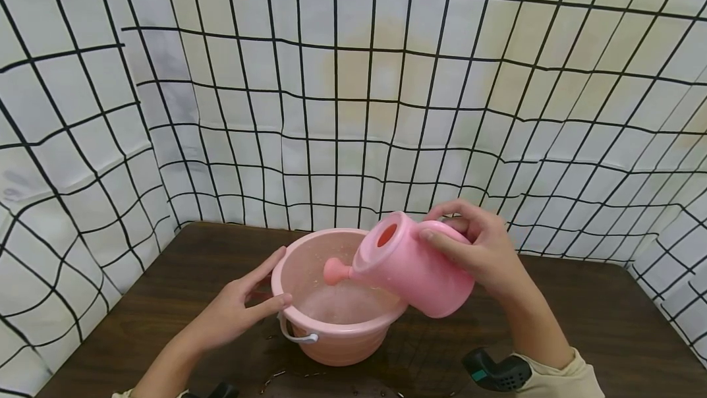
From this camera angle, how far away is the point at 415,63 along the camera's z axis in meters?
0.482

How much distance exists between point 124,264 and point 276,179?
28.8cm

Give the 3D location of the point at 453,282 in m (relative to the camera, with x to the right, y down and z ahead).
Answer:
(0.111, 0.104, 0.350)

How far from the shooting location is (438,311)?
364mm

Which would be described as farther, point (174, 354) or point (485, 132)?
point (485, 132)

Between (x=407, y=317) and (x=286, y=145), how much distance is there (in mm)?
399

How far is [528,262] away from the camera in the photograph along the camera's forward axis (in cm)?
70.6

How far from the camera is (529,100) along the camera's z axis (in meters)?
0.478

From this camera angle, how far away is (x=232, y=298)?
0.391m

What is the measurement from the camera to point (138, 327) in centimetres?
52.2

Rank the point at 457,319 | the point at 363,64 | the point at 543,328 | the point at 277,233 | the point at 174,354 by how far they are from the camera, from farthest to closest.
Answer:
the point at 277,233 → the point at 457,319 → the point at 363,64 → the point at 174,354 → the point at 543,328

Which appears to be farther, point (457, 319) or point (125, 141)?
point (457, 319)

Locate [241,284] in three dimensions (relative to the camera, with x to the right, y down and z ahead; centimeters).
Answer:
(-13.6, 11.6, 40.7)

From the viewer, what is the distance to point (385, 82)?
1.680 ft

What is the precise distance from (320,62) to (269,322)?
461mm

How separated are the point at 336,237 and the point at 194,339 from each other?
235 mm

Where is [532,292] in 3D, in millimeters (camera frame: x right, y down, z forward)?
(170, 99, 294)

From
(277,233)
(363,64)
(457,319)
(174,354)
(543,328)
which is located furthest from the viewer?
(277,233)

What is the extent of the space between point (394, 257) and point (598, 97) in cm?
44.3

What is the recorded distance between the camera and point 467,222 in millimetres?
339

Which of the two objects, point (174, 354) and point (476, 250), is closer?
point (476, 250)

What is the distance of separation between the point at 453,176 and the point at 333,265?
0.316 m

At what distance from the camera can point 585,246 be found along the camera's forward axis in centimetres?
66.5
